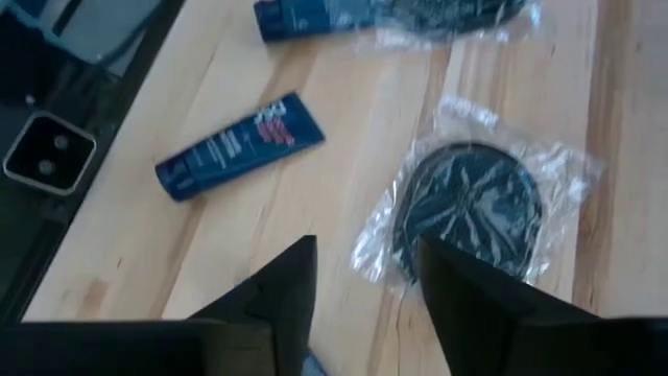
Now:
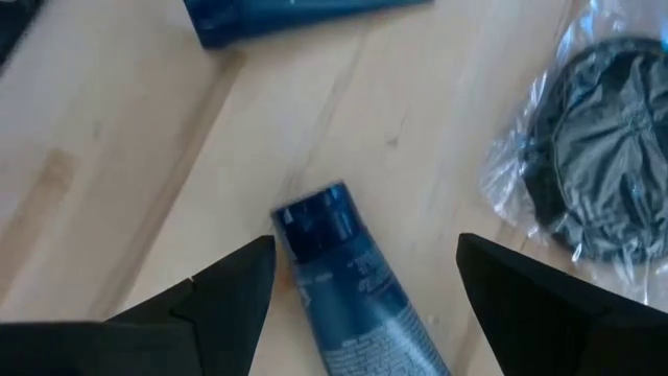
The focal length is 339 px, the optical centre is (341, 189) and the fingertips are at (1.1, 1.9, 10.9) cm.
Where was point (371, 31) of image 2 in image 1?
[285, 168]
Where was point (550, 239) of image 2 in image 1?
[417, 298]
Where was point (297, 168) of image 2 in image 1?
[242, 268]
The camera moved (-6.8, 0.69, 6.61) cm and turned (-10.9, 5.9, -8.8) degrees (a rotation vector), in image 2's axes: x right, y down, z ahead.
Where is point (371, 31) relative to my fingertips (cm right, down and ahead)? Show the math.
Match in image 1: (285, 168)
Lens distortion: small
With the camera's turn undone = (285, 168) rotated by (10.9, -5.9, 8.8) degrees = (255, 89)
Disparity in x = 255 - 371 = -116 px
Pixels from centre = 255 - 341 = -86 px
Depth = (focal length × move right - pixels from centre × move ahead) / disparity = (339 × (-6.8) - (-86) × 6.61) / (-116) = (-2305.2 - (-568.46)) / (-116) = -1736.74 / (-116) = 15.0 cm
Right of the camera = (x - centre x) × depth / focal length = (371 - 341) × 15.0 / 339 = 1.3 cm
Down from the camera = (y - centre y) × depth / focal length = (31 - 189) × 15.0 / 339 = -7.0 cm
From the fingertips = (right, down, depth) - fingertips = (1.3, -7.0, 15.0) - (1.1, 1.9, 10.9) = (0.2, -8.9, 4.1) cm
Between the fingers? no
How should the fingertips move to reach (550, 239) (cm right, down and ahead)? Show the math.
Match in image 1: (417, 298)
Lens distortion: small
With the camera's turn undone = (417, 298) rotated by (10.9, -5.9, 8.8) degrees = (367, 236)
Disparity in x = 367 - 550 = -183 px
Pixels from centre = 367 - 341 = 26 px
Depth = (focal length × move right - pixels from centre × move ahead) / disparity = (339 × (-6.8) - 26 × 6.61) / (-183) = (-2305.2 - 171.86) / (-183) = -2477.06 / (-183) = 13.5 cm
Right of the camera = (x - centre x) × depth / focal length = (550 - 341) × 13.5 / 339 = 8.3 cm
Down from the camera = (y - centre y) × depth / focal length = (239 - 189) × 13.5 / 339 = 2.0 cm
From the fingertips = (right, down, depth) - fingertips = (8.3, 2.0, 13.5) - (1.1, 1.9, 10.9) = (7.2, 0.1, 2.6) cm
Between the fingers? no
